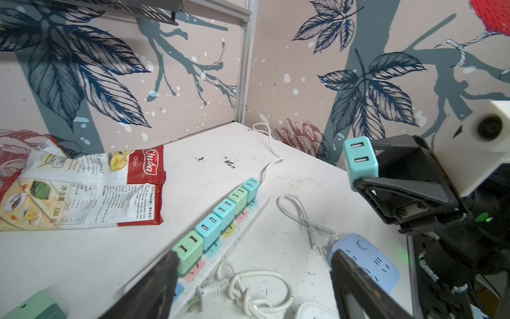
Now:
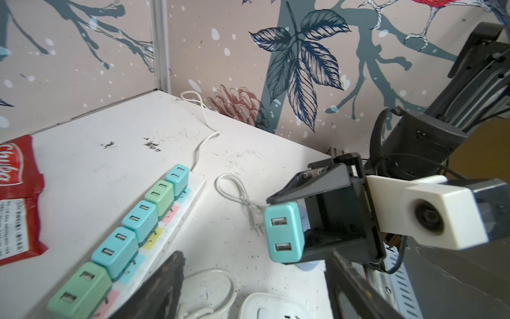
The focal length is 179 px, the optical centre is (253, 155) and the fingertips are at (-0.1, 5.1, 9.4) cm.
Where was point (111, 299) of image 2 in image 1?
[200, 265]
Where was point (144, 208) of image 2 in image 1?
[228, 204]
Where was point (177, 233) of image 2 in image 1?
[245, 233]
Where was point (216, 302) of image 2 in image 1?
[274, 301]
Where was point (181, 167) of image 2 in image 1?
[254, 180]
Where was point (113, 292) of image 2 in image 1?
[202, 261]
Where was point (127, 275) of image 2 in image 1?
[211, 252]
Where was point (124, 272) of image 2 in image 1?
[209, 249]
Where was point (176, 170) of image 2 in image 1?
[250, 181]
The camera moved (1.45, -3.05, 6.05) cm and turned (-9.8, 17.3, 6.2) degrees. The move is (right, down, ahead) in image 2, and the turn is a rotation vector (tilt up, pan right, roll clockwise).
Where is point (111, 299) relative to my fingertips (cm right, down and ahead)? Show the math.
In image 1: (200, 265)
Lens distortion: small
Without the rotation = (200, 265) rotated by (9.8, -17.3, -6.2) degrees = (154, 246)
Shift in y = 246 − 299 = -53 px
Pixels from centre = 246 − 155 = 91 px
Depth = (focal length × move down − pixels from centre × move ahead) / shift = (179 × (-3.05) − 91 × 6.05) / (-53) = (-545.95 − 550.55) / (-53) = -1096.5 / (-53) = 20.7 cm
Right of the camera ≈ -16.5 cm
Down from the camera ≈ 15.5 cm
Offset = (right, down, depth) − fingertips = (-16.5, 15.5, 20.7) − (-0.1, 5.1, 9.4) = (-16.4, 10.4, 11.3) cm
If I closed now, would that point be between the fingertips? no
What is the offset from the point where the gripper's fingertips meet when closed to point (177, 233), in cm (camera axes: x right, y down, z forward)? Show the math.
In image 1: (245, 233)
Lens distortion: small
Without the rotation = (245, 233) rotated by (9.8, -17.3, -6.2) degrees = (198, 205)
Shift in y = 205 − 233 = -28 px
Pixels from centre = 205 − 155 = 50 px
Depth = (focal length × move down − pixels from centre × move ahead) / shift = (179 × (-3.05) − 50 × 6.05) / (-28) = (-545.95 − 302.5) / (-28) = -848.45 / (-28) = 30.3 cm
Right of the camera ≈ -12.9 cm
Down from the camera ≈ 12.3 cm
Offset = (right, down, depth) − fingertips = (-12.9, 12.3, 30.3) − (-0.1, 5.1, 9.4) = (-12.8, 7.2, 20.9) cm
If I closed now, would that point be between the fingertips? no
